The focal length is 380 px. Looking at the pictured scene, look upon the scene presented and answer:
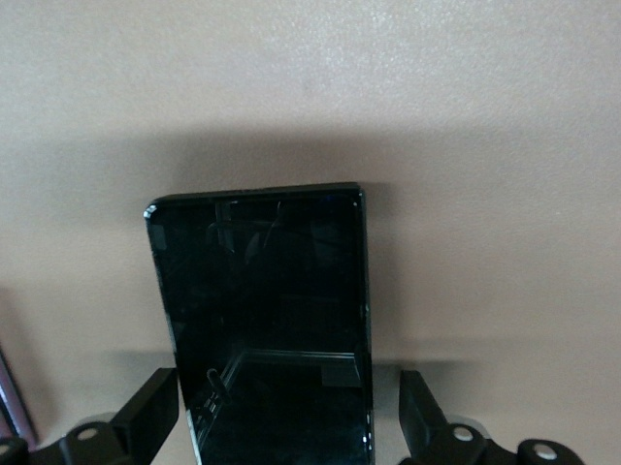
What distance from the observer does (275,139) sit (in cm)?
11.9

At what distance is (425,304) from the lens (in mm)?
135

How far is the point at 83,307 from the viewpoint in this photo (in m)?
0.143

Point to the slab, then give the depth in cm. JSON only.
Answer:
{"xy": [261, 311], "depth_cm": 12.4}

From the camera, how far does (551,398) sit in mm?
146

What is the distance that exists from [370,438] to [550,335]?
7.7cm

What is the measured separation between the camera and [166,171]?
4.90 inches

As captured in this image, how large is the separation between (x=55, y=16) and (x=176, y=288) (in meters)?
0.089

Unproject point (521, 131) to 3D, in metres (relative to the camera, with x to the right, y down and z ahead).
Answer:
(0.064, -0.033, 0.115)

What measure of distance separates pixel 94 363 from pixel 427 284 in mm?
135

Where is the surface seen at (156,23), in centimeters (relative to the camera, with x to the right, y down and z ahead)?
(-4.6, -6.3, 11.0)

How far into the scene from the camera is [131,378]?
0.152 m

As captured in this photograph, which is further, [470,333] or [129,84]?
[470,333]

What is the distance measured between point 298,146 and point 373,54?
35mm

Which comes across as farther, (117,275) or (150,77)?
(117,275)

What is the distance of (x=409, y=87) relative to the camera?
4.43 inches

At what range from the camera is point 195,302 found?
12.5cm
